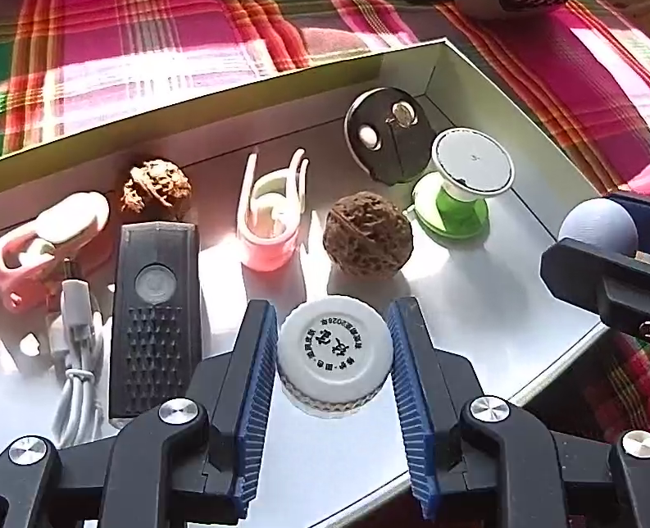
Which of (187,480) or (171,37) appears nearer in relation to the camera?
(187,480)

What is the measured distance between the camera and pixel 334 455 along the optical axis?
0.499 ft

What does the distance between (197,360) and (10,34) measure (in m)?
0.234

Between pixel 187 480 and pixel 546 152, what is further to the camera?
pixel 546 152

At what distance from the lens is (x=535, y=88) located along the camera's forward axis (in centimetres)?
27.2

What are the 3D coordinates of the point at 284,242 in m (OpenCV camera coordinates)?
(-0.014, -0.007, 0.171)

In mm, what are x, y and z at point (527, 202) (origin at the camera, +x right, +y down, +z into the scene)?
(92, -26, 216)

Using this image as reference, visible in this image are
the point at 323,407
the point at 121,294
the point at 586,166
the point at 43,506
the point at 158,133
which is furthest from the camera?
the point at 586,166

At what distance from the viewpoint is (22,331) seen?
0.152m

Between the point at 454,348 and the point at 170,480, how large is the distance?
0.418 ft

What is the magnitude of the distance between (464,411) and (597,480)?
0.087 feet

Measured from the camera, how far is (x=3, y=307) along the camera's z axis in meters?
0.154

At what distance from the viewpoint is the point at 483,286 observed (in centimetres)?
19.2

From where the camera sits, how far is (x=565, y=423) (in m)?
0.167

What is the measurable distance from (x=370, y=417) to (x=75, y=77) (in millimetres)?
207

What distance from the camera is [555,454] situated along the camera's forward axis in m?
0.071

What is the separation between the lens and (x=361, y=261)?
17.0 centimetres

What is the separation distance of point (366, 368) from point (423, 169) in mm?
122

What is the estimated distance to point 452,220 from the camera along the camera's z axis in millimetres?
200

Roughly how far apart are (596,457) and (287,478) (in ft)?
0.322

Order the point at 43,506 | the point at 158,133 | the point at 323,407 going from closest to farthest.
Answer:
the point at 43,506 → the point at 323,407 → the point at 158,133

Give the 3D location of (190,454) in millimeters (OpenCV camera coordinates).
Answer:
(-22, 32, 78)

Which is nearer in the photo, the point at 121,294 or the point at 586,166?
the point at 121,294
